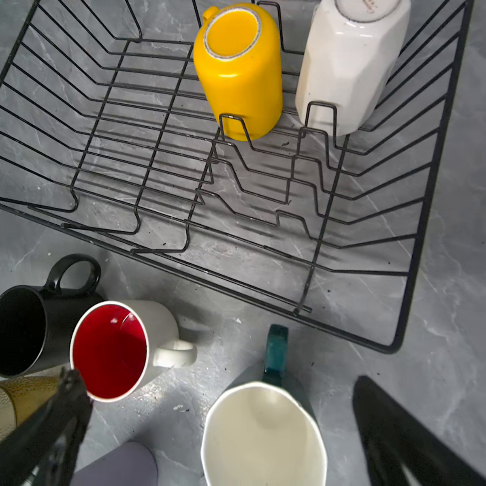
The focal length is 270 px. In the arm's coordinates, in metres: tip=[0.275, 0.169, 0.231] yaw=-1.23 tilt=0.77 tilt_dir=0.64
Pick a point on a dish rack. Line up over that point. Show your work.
Dish rack: at (287, 220)
Going straight down, the gripper lands at: (269, 336)
Offset right in the image ≈ 0.028 m
Offset up in the image ≈ 0.122 m
Image right, in the arm's axes = (cos(yaw), sin(yaw)) = (cos(-1.23), sin(-1.23)) = (0.334, -0.942)
Image up, in the arm's axes = (-sin(yaw), cos(yaw)) = (0.942, 0.334)
Move = offset right × image right + offset up × image up = 0.028 × (0.334, -0.942) + 0.122 × (0.942, 0.334) = (0.124, 0.014) m
Target = tip + move = (0.275, 0.169) + (0.124, 0.014) = (0.399, 0.183) m
Length of the move = √(0.124² + 0.014²) = 0.125 m
Lined up before the move (within 0.02 m)? 0.125 ≥ 0.02, so no
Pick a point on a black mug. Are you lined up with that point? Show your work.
Black mug: at (34, 316)
Going straight down, the gripper lands at: (269, 336)
Offset right in the image ≈ -0.269 m
Offset up in the image ≈ 0.020 m
Image right, in the arm's axes = (cos(yaw), sin(yaw)) = (cos(-1.23), sin(-1.23)) = (0.334, -0.942)
Image up, in the arm's axes = (-sin(yaw), cos(yaw)) = (0.942, 0.334)
Move = offset right × image right + offset up × image up = -0.269 × (0.334, -0.942) + 0.020 × (0.942, 0.334) = (-0.071, 0.260) m
Target = tip + move = (0.275, 0.169) + (-0.071, 0.260) = (0.204, 0.429) m
Length of the move = √((-0.071)² + 0.260²) = 0.270 m
Lined up (within 0.02 m)? 0.270 ≥ 0.02, so no
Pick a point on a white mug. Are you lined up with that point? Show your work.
White mug: at (125, 343)
Going straight down, the gripper lands at: (269, 336)
Offset right in the image ≈ -0.169 m
Offset up in the image ≈ -0.009 m
Image right, in the arm's axes = (cos(yaw), sin(yaw)) = (cos(-1.23), sin(-1.23)) = (0.334, -0.942)
Image up, in the arm's axes = (-sin(yaw), cos(yaw)) = (0.942, 0.334)
Move = offset right × image right + offset up × image up = -0.169 × (0.334, -0.942) + (-0.009) × (0.942, 0.334) = (-0.065, 0.156) m
Target = tip + move = (0.275, 0.169) + (-0.065, 0.156) = (0.210, 0.325) m
Length of the move = √((-0.065)² + 0.156²) = 0.169 m
Lined up (within 0.02 m)? 0.169 ≥ 0.02, so no
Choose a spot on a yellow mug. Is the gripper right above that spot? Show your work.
Yellow mug: at (236, 41)
Going straight down, the gripper lands at: (269, 336)
Offset right in the image ≈ -0.004 m
Offset up in the image ≈ 0.236 m
Image right, in the arm's axes = (cos(yaw), sin(yaw)) = (cos(-1.23), sin(-1.23)) = (0.334, -0.942)
Image up, in the arm's axes = (-sin(yaw), cos(yaw)) = (0.942, 0.334)
Move = offset right × image right + offset up × image up = -0.004 × (0.334, -0.942) + 0.236 × (0.942, 0.334) = (0.221, 0.083) m
Target = tip + move = (0.275, 0.169) + (0.221, 0.083) = (0.496, 0.252) m
Length of the move = √(0.221² + 0.083²) = 0.236 m
Lined up (within 0.02 m)? 0.236 ≥ 0.02, so no
